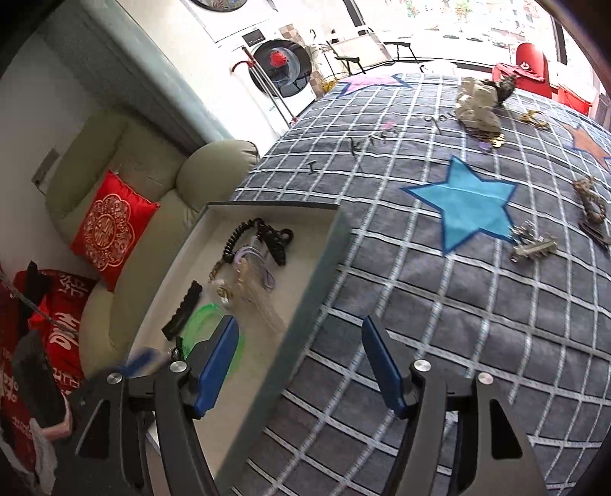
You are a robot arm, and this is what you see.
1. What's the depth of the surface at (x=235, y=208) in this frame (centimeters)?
28 cm
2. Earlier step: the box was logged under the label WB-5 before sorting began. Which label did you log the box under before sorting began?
The box was logged under the label WB-5.
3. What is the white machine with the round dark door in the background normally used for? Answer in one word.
Laundry
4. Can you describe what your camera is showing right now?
A gripper reaches over a grey checked cloth with star shapes and small accessories on it, beside an open box holding a few items, with a green armchair and a white front-loading machine in the background.
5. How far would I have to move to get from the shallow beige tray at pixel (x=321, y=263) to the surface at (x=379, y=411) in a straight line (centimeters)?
12 cm
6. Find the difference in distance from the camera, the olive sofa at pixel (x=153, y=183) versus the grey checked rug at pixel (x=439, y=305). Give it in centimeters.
70 cm
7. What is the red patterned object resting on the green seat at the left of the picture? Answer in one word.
Cushion
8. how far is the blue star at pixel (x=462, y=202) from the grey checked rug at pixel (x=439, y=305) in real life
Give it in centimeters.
11 cm
